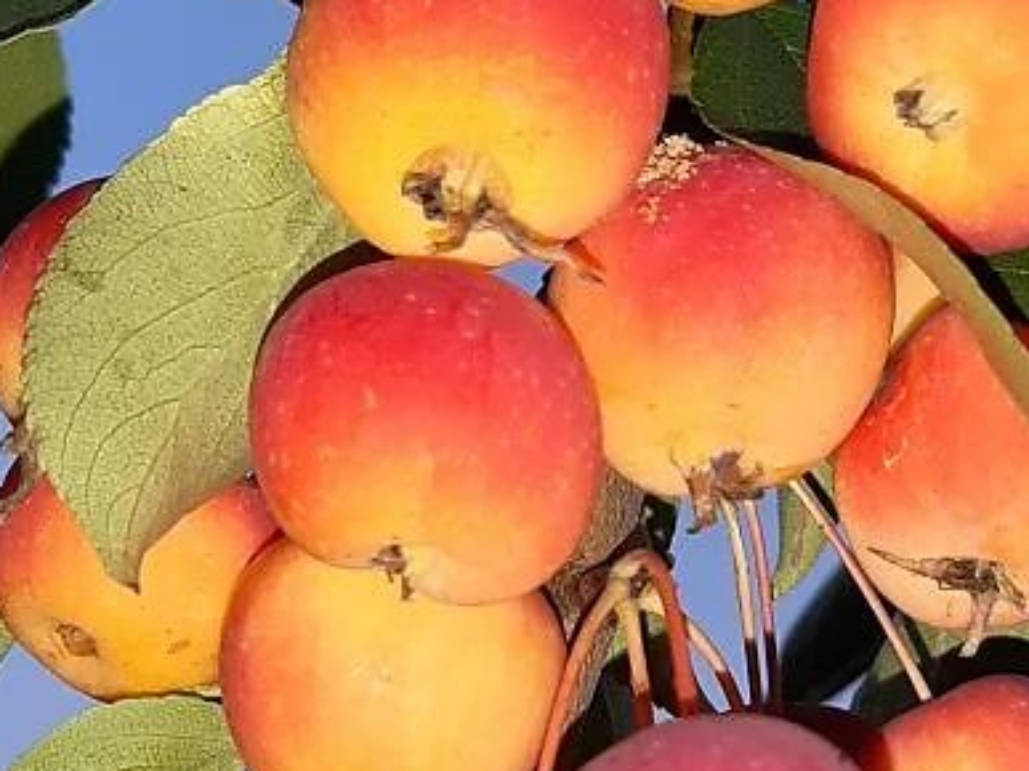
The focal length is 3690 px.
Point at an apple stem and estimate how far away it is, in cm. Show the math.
Position in the image: (862, 583)
Edge pixels: (799, 477), (931, 695)
Apparent size = sqrt((931 - 799)^2 + (695 - 477)^2) = 255 px
Actual size: about 2.7 cm
Distance from the camera = focal length * actual size / apparent size = 3690 * 2.7 / 255 = 39.1 cm
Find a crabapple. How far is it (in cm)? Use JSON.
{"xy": [477, 73], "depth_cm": 33.3}
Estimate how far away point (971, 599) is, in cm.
37.4
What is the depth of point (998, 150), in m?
0.347
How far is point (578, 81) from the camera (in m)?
0.339
